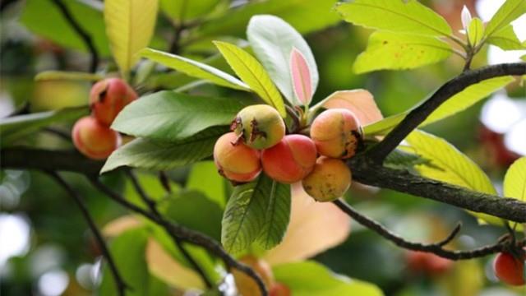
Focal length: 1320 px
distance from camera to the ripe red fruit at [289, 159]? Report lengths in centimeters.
73.5
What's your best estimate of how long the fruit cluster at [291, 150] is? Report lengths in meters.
0.078
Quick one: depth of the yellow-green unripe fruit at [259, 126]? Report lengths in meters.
0.722
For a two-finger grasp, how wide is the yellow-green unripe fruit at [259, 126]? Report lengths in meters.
0.029
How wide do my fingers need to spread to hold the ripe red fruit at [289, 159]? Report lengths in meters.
0.032
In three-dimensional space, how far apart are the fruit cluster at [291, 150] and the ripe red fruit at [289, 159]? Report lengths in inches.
0.2
